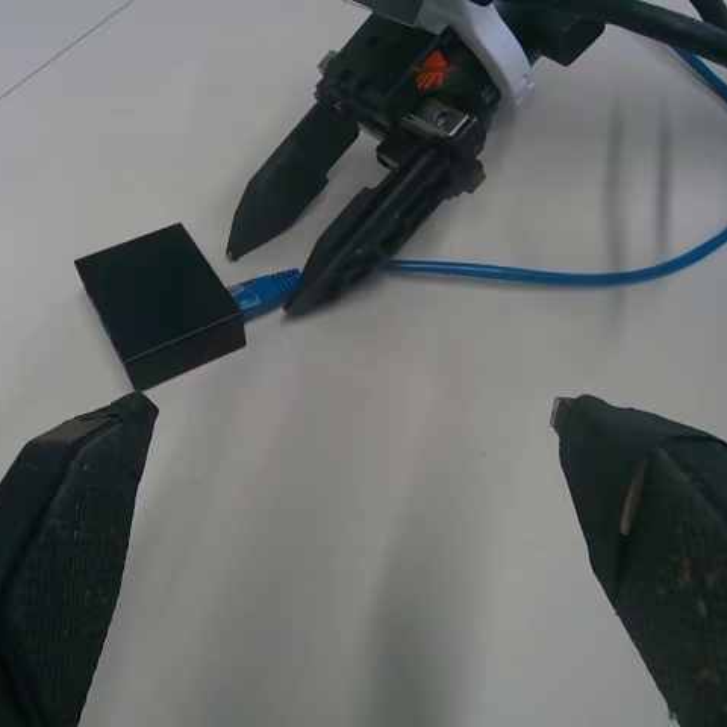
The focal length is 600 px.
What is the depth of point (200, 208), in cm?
25.6
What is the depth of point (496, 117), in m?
0.203
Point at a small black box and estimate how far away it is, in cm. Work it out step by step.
Location: (171, 318)
Edge pixels: (105, 327), (218, 279)
Span in pixels = √((218 - 105)² + (327 - 279)²) = 123 px
True span ≈ 4.3 cm
Distance = focal length · true span / span in pixels = 600 · 4.3 / 123 = 21.0 cm
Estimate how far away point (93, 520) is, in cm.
7.7
